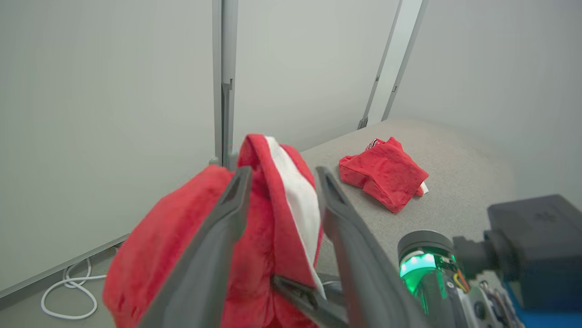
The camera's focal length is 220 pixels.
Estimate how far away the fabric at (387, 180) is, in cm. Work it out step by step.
Physical span ≈ 13.3 cm
Opposite edges: (362, 152), (407, 202)
Span in pixels = √((407 - 362)² + (202 - 152)²) = 67 px
Distance = focal length · physical span / span in pixels = 220 · 13.3 / 67 = 43.7 cm
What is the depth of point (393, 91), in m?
1.398
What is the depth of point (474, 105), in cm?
107.7
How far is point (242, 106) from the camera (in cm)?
75.9
